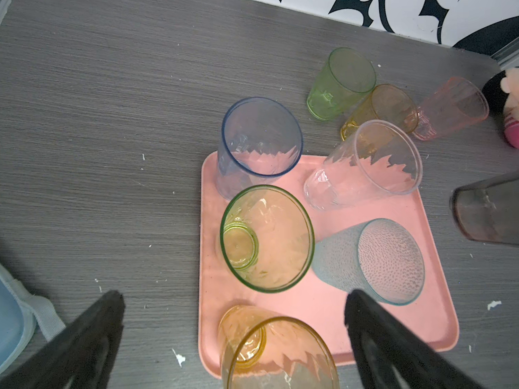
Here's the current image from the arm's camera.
Must the end effector translate rightward to align with the tray seen at column 313, row 301? (Y/N) Y
From the fingertips, how far forward (along the gripper axis) is the tray seen at column 313, row 301? Use m. A rough figure will do. 0.15 m
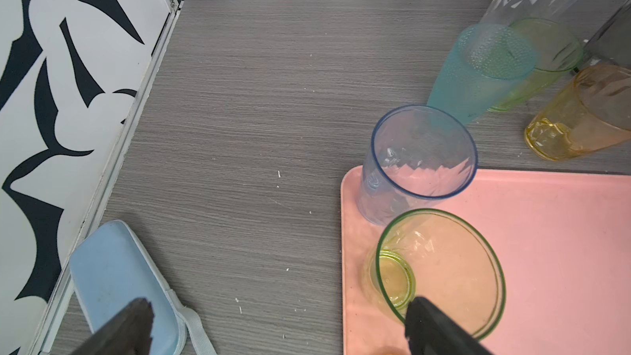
Must the end effector translate rightward to align with the salmon-pink tray seen at column 563, row 225? (Y/N) Y
From the fingertips, how far forward (along the gripper axis) is the salmon-pink tray seen at column 563, row 225? Use m. A rough figure will do. 0.19 m
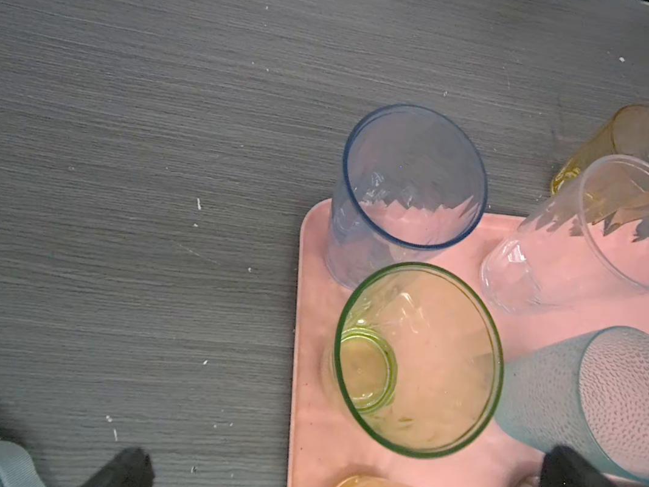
From the fingertips, how far forward (along the gripper axis) is the tray seen at column 334, row 451? Use m. A rough figure will do. 0.14 m
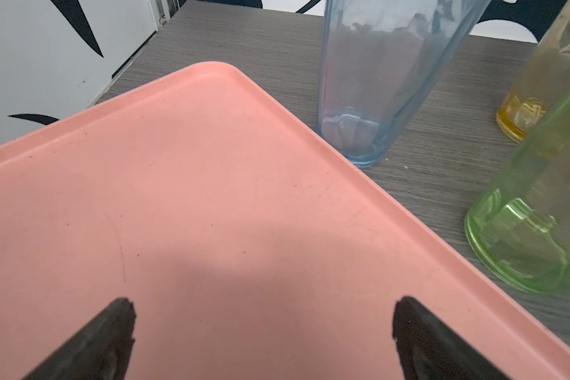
From the fingertips, how far forward (along the gripper axis) is the salmon-pink tray seen at column 180, row 201? Use m. A rough figure will do. 0.10 m
